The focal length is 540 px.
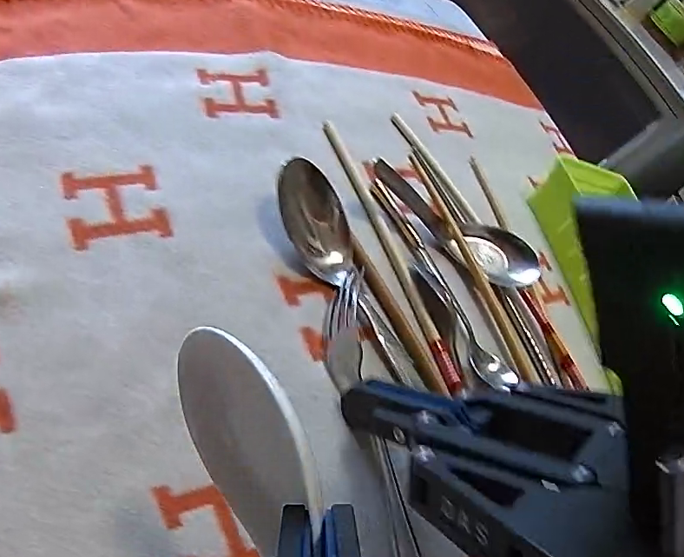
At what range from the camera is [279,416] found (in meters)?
0.12

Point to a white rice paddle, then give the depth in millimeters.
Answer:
(244, 433), 127 millimeters

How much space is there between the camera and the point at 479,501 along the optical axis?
0.432 feet

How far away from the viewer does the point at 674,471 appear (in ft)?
0.32

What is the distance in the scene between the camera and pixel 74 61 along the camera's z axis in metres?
0.26

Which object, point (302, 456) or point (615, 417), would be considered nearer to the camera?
point (302, 456)

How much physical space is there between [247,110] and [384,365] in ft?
0.55

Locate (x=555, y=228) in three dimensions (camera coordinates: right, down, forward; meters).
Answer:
(0.160, -0.042, 0.380)

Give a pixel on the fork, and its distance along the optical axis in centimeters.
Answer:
[345, 327], 25.1 centimeters

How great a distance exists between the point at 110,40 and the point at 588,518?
336 mm

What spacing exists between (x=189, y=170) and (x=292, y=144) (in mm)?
68

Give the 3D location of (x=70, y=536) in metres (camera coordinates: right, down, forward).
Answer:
(-0.094, 0.085, 0.150)

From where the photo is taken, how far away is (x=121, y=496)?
0.17m

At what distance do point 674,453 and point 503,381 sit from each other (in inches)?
6.75

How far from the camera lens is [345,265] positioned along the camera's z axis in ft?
0.86

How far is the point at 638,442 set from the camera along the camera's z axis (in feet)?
0.36

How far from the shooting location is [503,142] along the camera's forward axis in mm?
433

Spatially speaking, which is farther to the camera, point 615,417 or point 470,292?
point 470,292

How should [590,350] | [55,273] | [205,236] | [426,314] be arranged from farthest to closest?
[590,350], [426,314], [205,236], [55,273]
